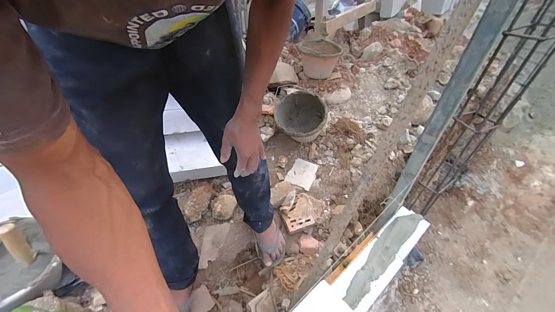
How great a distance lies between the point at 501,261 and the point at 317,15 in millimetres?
1902

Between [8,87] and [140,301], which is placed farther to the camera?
[140,301]

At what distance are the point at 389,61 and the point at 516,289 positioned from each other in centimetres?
151.6

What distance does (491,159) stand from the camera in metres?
1.951

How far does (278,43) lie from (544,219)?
224.2 centimetres

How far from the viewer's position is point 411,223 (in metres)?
0.779

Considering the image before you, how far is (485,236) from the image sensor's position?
5.421 feet

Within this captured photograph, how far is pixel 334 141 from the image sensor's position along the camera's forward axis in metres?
1.212

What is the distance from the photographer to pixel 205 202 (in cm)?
98.0

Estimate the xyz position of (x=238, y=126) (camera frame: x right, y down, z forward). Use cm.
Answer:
(-8.3, -6.3, 52.0)

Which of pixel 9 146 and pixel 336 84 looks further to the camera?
pixel 336 84

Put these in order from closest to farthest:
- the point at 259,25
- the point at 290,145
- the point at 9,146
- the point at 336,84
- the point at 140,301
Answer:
1. the point at 9,146
2. the point at 140,301
3. the point at 259,25
4. the point at 290,145
5. the point at 336,84

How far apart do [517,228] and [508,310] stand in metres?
0.588

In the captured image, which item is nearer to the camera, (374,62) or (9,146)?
(9,146)

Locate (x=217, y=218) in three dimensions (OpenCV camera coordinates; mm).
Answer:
(-247, 259, 999)

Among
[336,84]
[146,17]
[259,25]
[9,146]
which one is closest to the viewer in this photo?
[9,146]

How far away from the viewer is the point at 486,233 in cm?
167.8

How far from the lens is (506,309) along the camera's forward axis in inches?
52.65

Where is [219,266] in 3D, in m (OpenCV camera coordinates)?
(-0.216, 0.413, 0.899)

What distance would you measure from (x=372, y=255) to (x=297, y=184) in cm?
45.8

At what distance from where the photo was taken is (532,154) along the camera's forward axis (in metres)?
1.996

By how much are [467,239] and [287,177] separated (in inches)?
56.20

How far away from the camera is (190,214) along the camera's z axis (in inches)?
36.69
